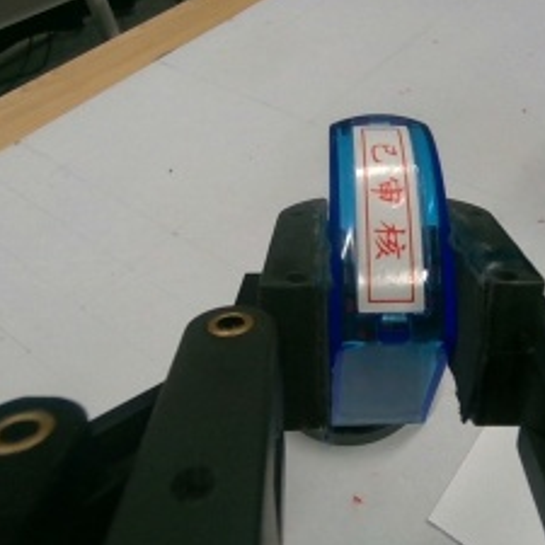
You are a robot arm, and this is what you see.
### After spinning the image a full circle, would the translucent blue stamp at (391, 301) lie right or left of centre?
right

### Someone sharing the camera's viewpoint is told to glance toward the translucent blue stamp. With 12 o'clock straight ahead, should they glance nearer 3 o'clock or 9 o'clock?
3 o'clock

